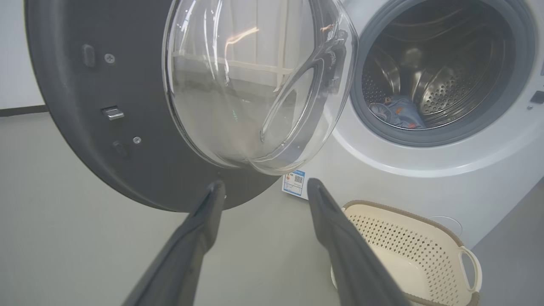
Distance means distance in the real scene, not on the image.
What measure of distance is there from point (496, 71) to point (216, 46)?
54.8 centimetres

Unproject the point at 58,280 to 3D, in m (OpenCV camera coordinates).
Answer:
(-0.493, 0.306, 0.455)

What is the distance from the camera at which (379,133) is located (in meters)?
0.513

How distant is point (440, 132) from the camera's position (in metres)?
0.464

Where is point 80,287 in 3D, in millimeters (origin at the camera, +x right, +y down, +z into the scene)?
(-431, 316, 450)

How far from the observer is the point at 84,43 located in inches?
6.02

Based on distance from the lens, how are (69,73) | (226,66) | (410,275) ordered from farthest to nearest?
(410,275), (226,66), (69,73)

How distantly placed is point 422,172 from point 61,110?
2.134 ft

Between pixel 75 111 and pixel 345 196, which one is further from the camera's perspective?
pixel 345 196

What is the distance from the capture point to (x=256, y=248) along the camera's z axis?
567mm

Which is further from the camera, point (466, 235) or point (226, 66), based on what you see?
point (466, 235)

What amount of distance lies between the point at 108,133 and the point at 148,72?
6.7 cm

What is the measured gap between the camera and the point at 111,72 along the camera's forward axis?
17.1 cm

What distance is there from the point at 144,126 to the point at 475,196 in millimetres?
671

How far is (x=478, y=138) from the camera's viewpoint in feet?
1.404

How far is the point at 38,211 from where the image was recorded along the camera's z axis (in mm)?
613

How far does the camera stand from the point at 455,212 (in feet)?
1.660
